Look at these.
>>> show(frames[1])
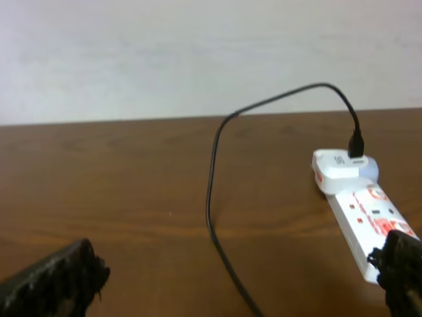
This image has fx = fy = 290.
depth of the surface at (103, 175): 46.0 centimetres
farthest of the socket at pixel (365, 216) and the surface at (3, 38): the surface at (3, 38)
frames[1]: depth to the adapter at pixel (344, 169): 32.2 centimetres
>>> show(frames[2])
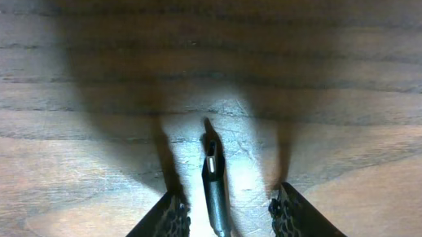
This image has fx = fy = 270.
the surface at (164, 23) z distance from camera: 6.1 centimetres
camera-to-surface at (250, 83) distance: 7.2 centimetres
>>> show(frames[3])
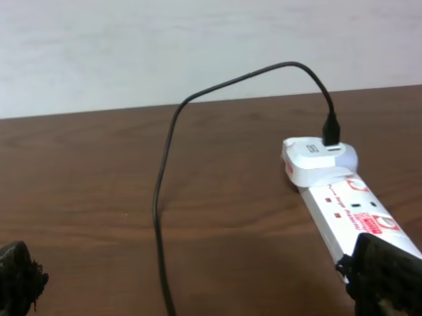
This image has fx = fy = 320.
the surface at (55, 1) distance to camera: 50.8 centimetres
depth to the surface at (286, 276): 28.3 centimetres
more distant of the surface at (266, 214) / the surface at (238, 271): the surface at (266, 214)
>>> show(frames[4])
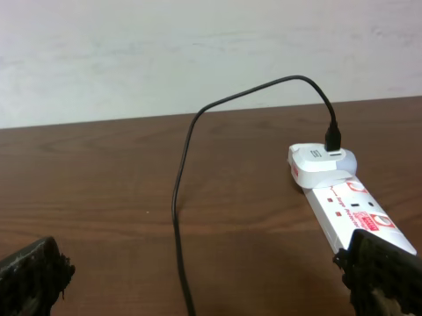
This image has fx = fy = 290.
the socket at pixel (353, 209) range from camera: 30.8 centimetres
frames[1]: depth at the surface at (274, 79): 58.2 centimetres
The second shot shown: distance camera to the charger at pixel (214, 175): 8.7 centimetres
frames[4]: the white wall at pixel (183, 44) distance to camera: 55.2 centimetres
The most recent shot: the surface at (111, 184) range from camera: 41.7 centimetres
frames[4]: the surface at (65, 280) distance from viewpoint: 9.4 centimetres
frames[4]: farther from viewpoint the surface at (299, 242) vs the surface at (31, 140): the surface at (31, 140)
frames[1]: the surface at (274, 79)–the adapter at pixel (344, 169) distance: 31.5 centimetres
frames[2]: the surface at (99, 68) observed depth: 6.7 centimetres
